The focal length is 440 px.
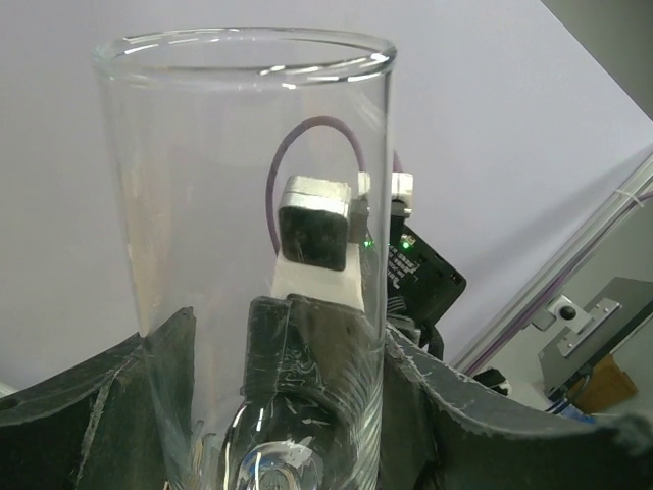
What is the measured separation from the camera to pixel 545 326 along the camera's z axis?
75.2cm

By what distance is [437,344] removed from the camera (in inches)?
12.63

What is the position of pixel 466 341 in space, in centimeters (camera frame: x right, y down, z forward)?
(24.5, 17.0, 78.4)

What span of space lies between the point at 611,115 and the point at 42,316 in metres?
0.931

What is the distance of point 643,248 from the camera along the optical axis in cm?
269.0

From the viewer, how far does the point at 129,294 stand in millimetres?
681

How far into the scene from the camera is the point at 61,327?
0.685m

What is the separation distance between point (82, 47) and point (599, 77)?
0.717 m

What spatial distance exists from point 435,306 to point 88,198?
21.67 inches

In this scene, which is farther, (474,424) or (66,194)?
(66,194)

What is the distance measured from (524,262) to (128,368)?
746 millimetres

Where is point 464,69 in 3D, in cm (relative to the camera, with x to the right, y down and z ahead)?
(19.0, -24.2, 61.9)

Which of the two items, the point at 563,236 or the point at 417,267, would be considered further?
the point at 563,236

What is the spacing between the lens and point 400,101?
62.3 centimetres

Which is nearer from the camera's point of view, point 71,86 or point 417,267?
point 417,267

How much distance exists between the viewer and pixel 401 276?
0.285 metres

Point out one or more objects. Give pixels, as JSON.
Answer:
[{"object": "bowl", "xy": [249, 184]}]

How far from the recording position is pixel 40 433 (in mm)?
60
